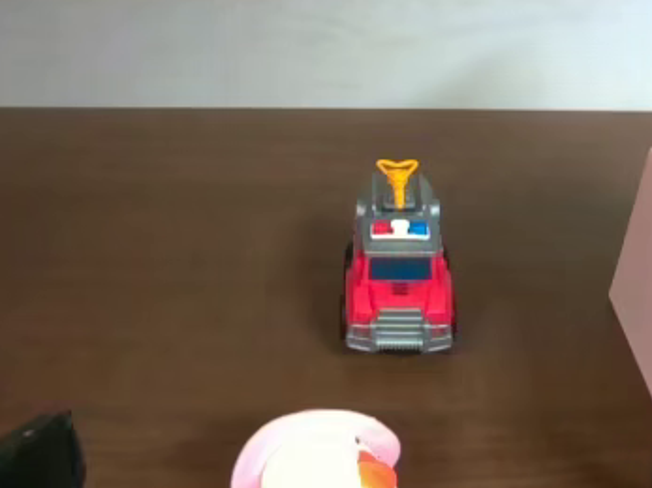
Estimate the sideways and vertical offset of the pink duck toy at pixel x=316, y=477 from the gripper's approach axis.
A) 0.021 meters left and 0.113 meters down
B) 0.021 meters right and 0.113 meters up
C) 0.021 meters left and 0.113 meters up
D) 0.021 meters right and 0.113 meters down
A

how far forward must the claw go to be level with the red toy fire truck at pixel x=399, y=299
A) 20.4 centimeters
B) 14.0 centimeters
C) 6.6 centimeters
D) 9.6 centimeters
A

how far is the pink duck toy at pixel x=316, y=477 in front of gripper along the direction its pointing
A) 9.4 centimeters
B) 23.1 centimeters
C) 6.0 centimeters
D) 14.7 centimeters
A

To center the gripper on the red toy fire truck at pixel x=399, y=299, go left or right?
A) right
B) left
A

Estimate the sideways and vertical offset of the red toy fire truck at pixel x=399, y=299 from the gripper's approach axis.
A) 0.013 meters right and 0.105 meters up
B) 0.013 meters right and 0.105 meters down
B

